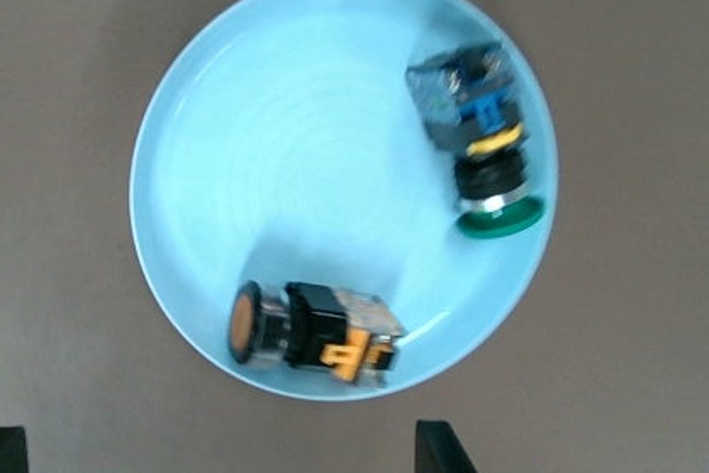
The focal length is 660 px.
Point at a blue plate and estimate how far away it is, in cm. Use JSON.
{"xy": [285, 161], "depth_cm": 28.7}
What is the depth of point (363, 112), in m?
0.29
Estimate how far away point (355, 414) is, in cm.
31.7
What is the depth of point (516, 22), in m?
0.29
